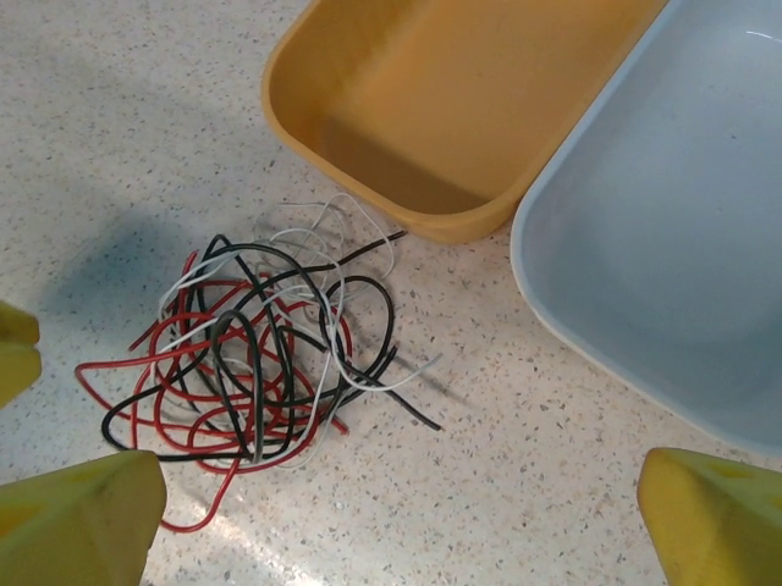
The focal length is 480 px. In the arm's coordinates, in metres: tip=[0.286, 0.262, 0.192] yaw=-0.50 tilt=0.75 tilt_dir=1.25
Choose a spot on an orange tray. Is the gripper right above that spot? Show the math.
Orange tray: at (489, 73)
Going straight down, the gripper lands at: (453, 449)
Gap right in the image ≈ 0.032 m
Gap up in the image ≈ 0.233 m
Image right, in the arm's axes = (cos(yaw), sin(yaw)) = (cos(-0.50), sin(-0.50)) = (0.878, -0.479)
Image up, in the arm's axes = (-sin(yaw), cos(yaw)) = (0.479, 0.878)
Move = gap right · image right + gap up · image up = 0.032 · (0.878, -0.479) + 0.233 · (0.479, 0.878) = (0.140, 0.189) m
Goal = tip + move = (0.286, 0.262) + (0.140, 0.189) = (0.426, 0.451) m
Distance to move = √(0.140² + 0.189²) = 0.235 m
Lined up (within 0.02 m)? 0.235 ≥ 0.02, so no
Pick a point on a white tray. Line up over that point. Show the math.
White tray: at (683, 221)
Going straight down, the gripper lands at: (453, 449)
Gap right in the image ≈ 0.133 m
Gap up in the image ≈ 0.122 m
Image right, in the arm's axes = (cos(yaw), sin(yaw)) = (cos(-0.50), sin(-0.50)) = (0.878, -0.479)
Image up, in the arm's axes = (-sin(yaw), cos(yaw)) = (0.479, 0.878)
Move = gap right · image right + gap up · image up = 0.133 · (0.878, -0.479) + 0.122 · (0.479, 0.878) = (0.175, 0.043) m
Goal = tip + move = (0.286, 0.262) + (0.175, 0.043) = (0.461, 0.305) m
Distance to move = √(0.175² + 0.043²) = 0.180 m
Lined up already (within 0.02 m)? 0.180 ≥ 0.02, so no
